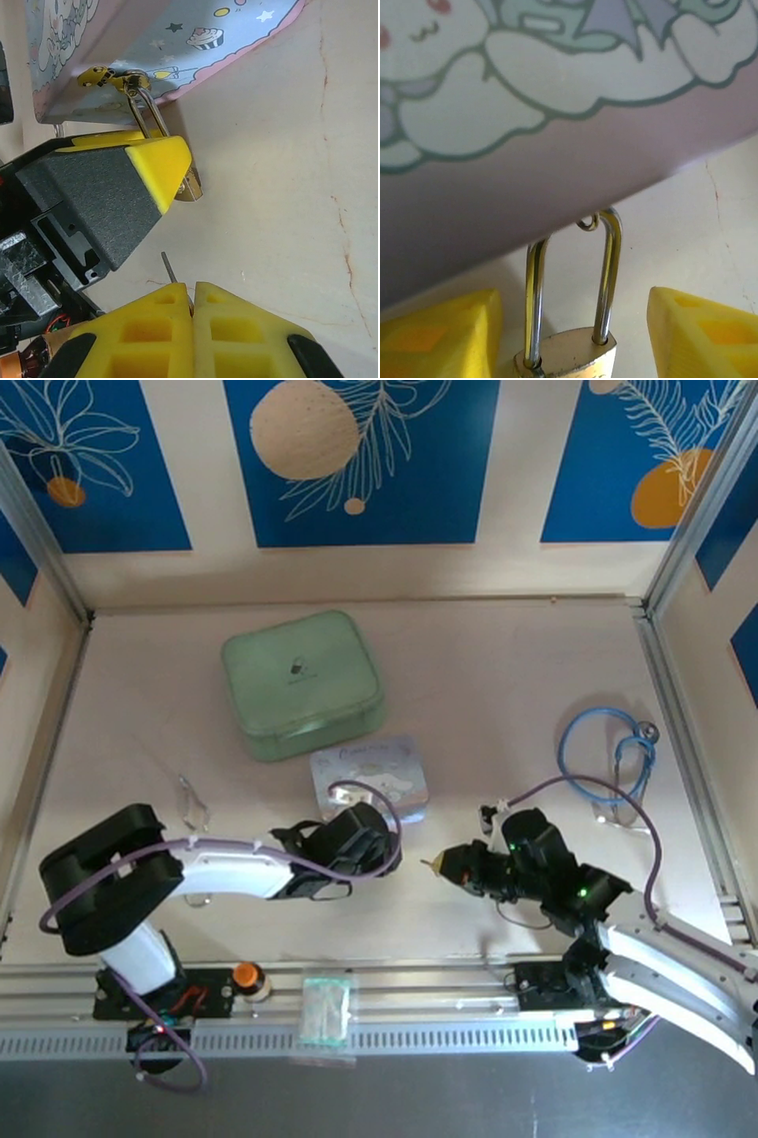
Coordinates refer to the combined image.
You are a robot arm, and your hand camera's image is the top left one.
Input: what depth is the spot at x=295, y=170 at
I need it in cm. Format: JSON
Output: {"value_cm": 13.9}
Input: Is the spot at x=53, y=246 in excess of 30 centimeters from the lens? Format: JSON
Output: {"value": false}
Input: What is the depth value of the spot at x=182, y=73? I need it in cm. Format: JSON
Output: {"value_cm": 17.1}
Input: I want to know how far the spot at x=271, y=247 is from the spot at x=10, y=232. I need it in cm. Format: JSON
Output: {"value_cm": 12.1}
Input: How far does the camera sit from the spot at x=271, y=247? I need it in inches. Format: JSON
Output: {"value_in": 6.0}
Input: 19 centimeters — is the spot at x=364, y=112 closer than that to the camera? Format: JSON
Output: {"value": true}
